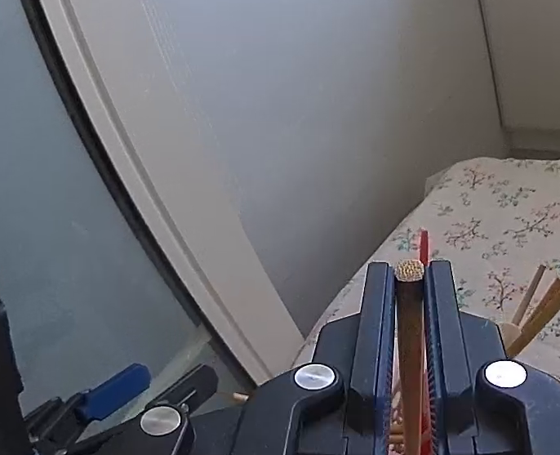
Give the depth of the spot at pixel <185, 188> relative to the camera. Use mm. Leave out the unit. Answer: 409
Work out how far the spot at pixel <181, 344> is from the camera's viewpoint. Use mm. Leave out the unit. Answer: 452
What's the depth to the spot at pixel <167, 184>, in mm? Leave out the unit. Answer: 394
